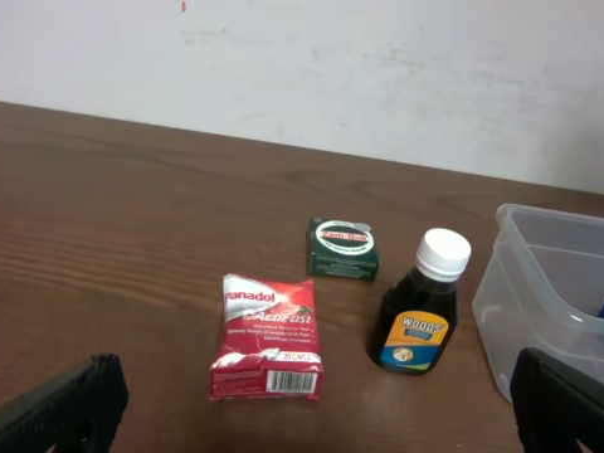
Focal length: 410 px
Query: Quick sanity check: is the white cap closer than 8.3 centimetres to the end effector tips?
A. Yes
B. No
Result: B.
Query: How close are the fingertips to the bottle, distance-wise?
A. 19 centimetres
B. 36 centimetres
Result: A.
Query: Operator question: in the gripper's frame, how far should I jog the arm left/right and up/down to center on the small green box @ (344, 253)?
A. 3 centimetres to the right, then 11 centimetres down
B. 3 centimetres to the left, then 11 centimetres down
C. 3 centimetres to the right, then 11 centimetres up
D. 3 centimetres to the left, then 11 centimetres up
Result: A.
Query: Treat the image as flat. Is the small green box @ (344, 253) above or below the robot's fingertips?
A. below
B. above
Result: B.
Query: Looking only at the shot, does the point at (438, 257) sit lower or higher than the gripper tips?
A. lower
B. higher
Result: B.
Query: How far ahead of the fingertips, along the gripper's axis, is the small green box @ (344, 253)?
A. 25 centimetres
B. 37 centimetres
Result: A.
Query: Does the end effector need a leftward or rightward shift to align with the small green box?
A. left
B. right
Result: B.
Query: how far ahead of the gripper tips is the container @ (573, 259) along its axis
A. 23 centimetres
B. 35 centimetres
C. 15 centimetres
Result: A.
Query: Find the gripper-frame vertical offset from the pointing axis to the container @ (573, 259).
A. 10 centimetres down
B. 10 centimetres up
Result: A.
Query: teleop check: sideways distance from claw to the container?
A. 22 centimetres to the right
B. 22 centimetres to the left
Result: A.
